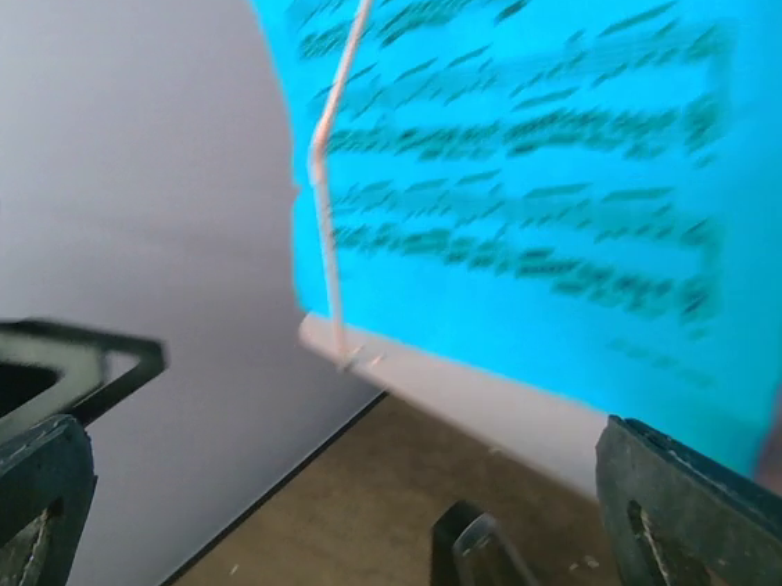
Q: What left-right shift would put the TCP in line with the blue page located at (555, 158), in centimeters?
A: I'd say 5.7 cm to the right.
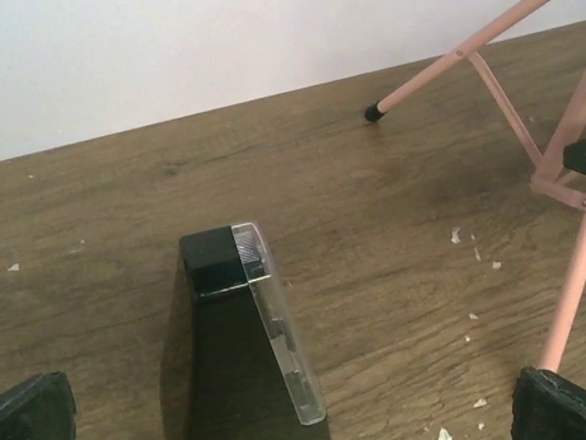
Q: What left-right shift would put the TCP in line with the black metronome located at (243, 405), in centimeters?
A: I'd say 2.5 cm to the left.
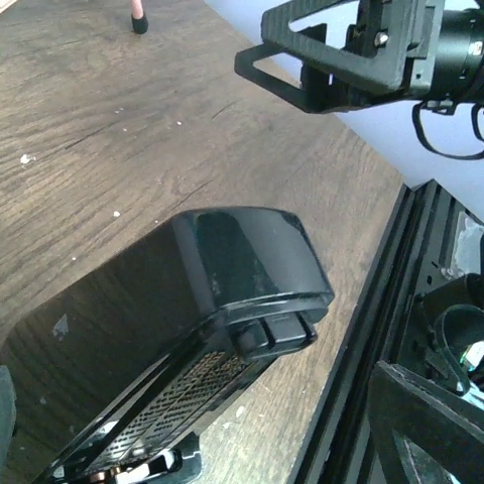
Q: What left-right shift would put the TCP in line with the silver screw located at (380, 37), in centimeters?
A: I'd say 10.1 cm to the right.
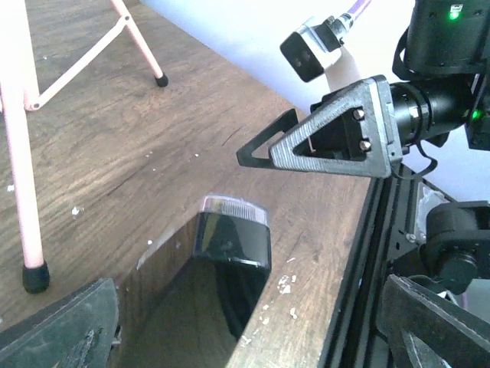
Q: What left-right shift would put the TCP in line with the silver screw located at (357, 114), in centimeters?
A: I'd say 7.2 cm to the right.
